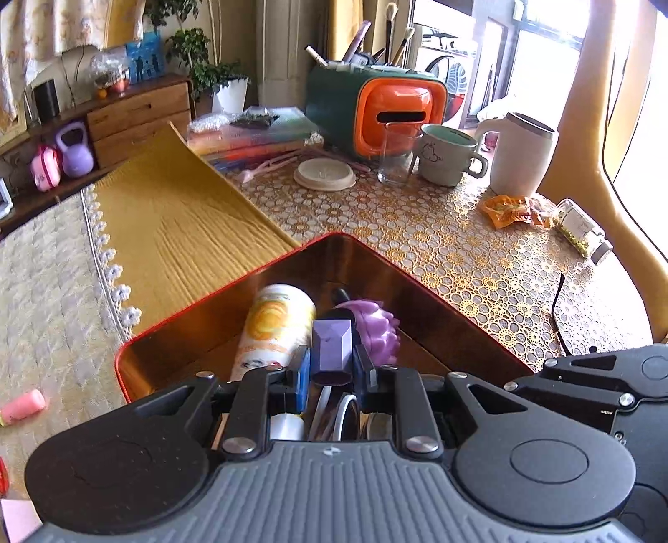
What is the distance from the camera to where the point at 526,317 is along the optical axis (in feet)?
0.867

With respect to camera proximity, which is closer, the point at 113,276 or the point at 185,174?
the point at 113,276

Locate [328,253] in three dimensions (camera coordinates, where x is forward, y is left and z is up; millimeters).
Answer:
(231, 2, 18)

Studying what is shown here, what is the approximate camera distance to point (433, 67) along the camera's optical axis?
57.28 inches

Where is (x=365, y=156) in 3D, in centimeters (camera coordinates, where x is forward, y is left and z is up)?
(42.1, -5.0, 17.4)

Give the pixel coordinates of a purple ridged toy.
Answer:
[377,330]

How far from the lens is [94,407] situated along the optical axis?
0.557 ft

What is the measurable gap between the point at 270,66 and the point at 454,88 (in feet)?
3.980

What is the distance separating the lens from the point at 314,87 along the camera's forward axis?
42.2 cm

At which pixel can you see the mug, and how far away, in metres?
(448, 153), 0.381 metres

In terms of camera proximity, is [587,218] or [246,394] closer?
[246,394]

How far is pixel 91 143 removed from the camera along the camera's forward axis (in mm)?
1022

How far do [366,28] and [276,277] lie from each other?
0.411 m

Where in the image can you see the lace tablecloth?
[438, 242]

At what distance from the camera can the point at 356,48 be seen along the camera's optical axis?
383mm

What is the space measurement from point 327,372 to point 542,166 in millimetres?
439

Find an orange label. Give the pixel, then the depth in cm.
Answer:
(277, 324), 17.9 cm

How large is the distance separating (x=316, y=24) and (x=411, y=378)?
1652mm

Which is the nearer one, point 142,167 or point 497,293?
point 497,293

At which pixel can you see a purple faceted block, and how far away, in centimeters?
(332,349), 14.6 centimeters

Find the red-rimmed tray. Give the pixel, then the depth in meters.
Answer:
(217, 321), 0.196 meters

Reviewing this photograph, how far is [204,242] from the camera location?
1.000 feet

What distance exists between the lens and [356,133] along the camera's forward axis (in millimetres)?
393
